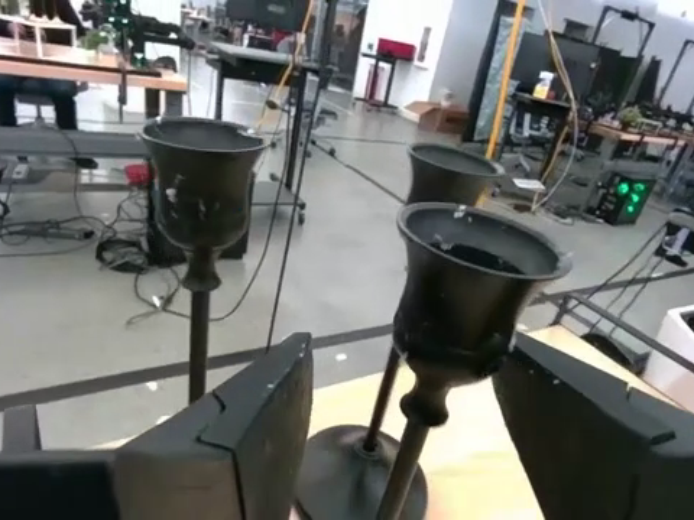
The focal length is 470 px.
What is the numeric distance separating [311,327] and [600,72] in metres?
3.773

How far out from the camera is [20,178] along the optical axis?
2311 millimetres

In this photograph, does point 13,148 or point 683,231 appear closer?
point 683,231

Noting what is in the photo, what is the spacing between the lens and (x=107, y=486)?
0.036 metres

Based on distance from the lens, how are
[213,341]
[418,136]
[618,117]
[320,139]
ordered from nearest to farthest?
[213,341], [618,117], [320,139], [418,136]

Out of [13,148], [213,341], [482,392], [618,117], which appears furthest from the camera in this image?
[618,117]

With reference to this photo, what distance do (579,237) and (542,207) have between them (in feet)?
2.093

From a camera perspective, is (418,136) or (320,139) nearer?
(320,139)

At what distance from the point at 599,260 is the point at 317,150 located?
280.0 cm

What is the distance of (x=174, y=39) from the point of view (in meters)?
2.493

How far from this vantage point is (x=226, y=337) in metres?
1.896

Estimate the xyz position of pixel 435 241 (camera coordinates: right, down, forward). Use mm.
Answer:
(17, -3, 90)

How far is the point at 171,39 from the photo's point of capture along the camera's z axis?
248.2 cm

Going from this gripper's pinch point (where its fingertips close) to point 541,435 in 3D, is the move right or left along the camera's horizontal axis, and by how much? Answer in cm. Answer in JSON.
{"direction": "right", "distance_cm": 2.3}

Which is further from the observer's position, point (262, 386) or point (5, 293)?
point (5, 293)

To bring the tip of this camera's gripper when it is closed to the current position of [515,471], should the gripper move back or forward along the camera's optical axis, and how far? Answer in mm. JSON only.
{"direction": "forward", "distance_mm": 147}

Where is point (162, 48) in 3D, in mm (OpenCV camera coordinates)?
(-1019, -1172, 2602)

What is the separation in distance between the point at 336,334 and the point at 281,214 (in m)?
1.297

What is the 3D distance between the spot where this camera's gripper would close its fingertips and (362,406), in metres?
0.184

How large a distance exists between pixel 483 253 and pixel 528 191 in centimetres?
497.1

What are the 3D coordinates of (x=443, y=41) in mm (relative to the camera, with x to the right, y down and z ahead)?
(1191, -2709, 5771)

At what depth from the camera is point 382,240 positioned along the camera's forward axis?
309.8cm

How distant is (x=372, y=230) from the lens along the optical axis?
3.220 meters

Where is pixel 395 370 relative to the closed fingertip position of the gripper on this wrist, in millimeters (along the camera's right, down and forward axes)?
(8, 25, 83)

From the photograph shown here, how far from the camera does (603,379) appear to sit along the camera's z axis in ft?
0.250

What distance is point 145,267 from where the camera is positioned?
224.3cm

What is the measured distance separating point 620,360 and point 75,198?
2.929 m
